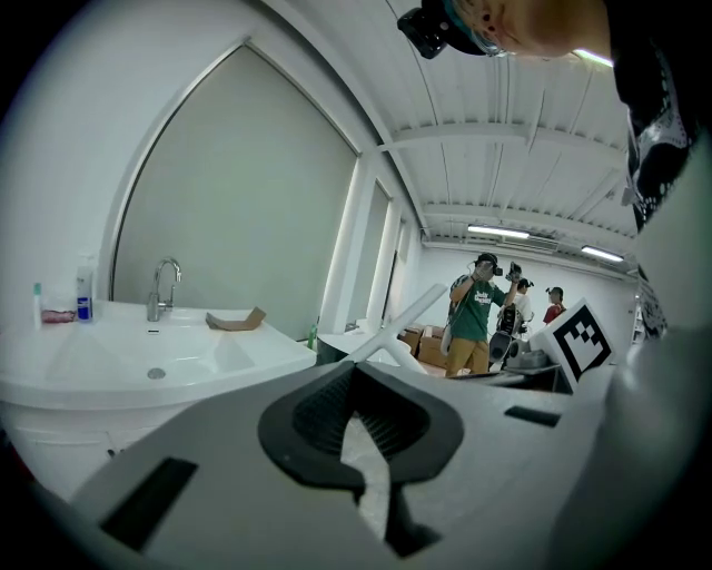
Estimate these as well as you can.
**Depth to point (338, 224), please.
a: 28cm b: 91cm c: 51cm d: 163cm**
d

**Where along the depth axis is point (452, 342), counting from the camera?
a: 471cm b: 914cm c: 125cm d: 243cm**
c

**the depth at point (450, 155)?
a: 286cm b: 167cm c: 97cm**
b

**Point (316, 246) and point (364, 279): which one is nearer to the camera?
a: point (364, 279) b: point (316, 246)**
b

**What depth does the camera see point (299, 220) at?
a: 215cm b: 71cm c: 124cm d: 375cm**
c

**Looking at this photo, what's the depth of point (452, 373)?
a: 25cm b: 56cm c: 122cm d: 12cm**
c

